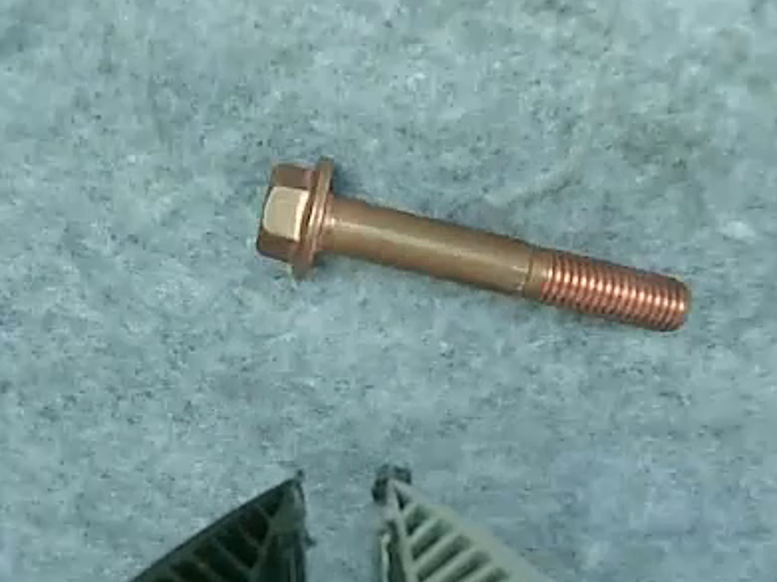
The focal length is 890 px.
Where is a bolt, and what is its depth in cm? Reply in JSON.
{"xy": [464, 249], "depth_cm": 15.3}
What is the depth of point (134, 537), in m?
0.21
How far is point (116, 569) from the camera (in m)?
0.22
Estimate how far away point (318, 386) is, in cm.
18.2
